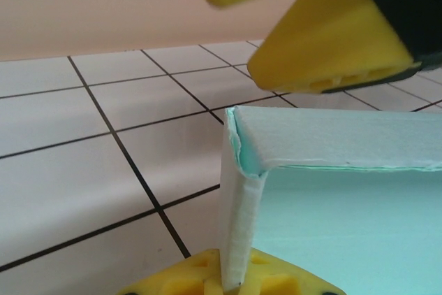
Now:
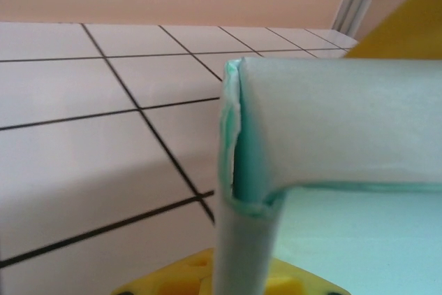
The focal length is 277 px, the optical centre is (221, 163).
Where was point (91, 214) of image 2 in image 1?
[204, 179]
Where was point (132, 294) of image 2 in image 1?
on the gripper
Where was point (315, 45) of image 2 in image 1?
hidden
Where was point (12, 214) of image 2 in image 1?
[156, 180]
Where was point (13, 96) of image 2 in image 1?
[119, 107]
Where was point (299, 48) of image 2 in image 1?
hidden
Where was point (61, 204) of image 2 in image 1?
[182, 173]
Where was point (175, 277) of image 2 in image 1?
on the gripper
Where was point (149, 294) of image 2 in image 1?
on the gripper
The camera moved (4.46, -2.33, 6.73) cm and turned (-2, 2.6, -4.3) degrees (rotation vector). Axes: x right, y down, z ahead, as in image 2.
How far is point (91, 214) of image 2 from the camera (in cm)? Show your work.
Match in image 1: (204, 179)
Lens distortion: small
Corrected for the turn = (204, 179) rotated by (2, -2.6, 4.3) degrees = (191, 168)
Disparity in x = 191 − 91 = 100 px
Pixels from centre = 191 − 221 = -30 px
Depth = (focal length × move right − pixels from centre × move ahead) ÷ disparity = (277 × 4.46 − (-30) × 6.73) ÷ 100 = (1235.42 − (-201.9)) ÷ 100 = 1437.32 ÷ 100 = 14.4 cm
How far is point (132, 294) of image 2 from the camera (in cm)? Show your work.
Match in image 1: it moves with the camera, so can't triangulate
Estimated depth ≈ 6.3 cm
